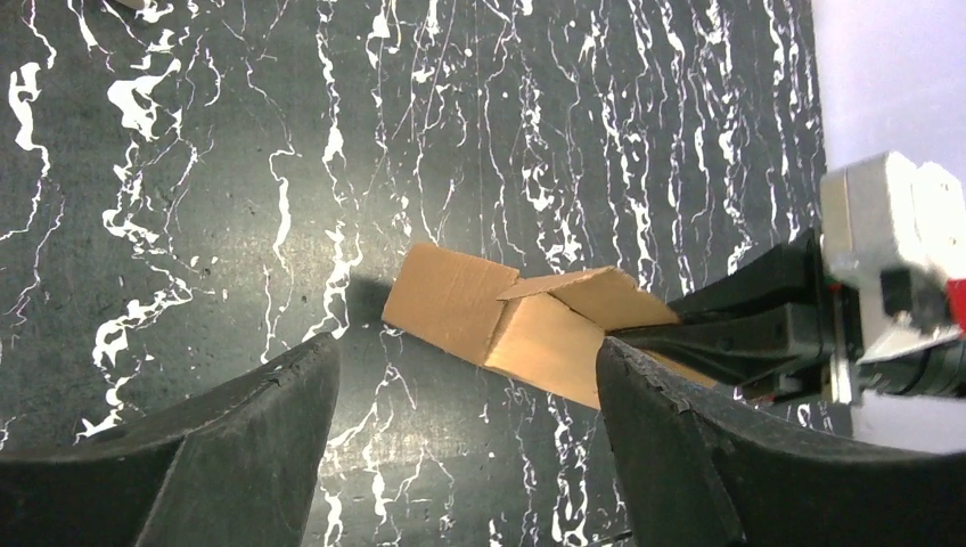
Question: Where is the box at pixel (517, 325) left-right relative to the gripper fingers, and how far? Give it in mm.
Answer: Best guess: 24 mm to the right.

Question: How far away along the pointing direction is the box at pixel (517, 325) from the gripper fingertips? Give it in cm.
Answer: 6.0 cm or so.

